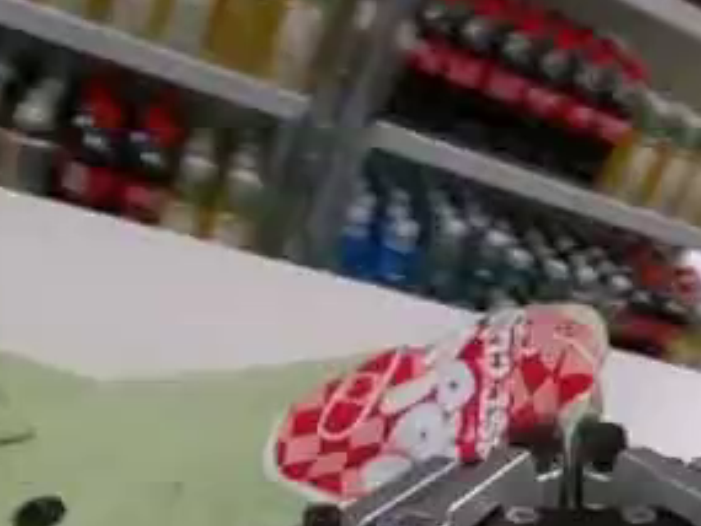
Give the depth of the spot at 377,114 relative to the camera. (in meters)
about 1.27 m
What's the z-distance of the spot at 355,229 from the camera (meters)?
about 1.34 m
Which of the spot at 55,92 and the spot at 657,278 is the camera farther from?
the spot at 657,278
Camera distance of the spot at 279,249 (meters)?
about 1.25 m
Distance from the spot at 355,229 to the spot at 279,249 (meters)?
about 0.15 m
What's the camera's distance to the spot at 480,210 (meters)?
about 1.52 m
